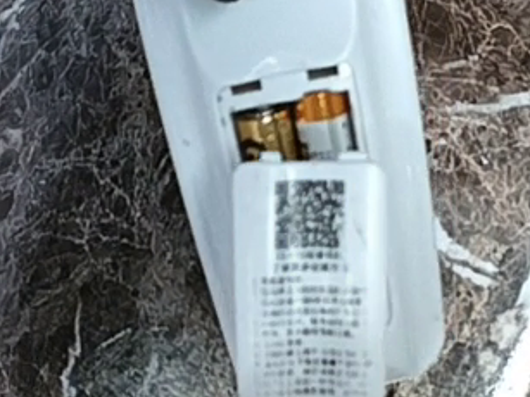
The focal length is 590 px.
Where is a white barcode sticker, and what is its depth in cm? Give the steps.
Location: (308, 218)
Endpoints: (237, 333), (382, 333)
Apparent size = 382 - 237 = 145 px
Real size: about 2.3 cm
Depth = focal length * real size / apparent size = 590 * 2.3 / 145 = 9.4 cm
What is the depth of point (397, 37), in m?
0.104
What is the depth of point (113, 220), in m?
0.214
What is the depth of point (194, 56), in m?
0.101
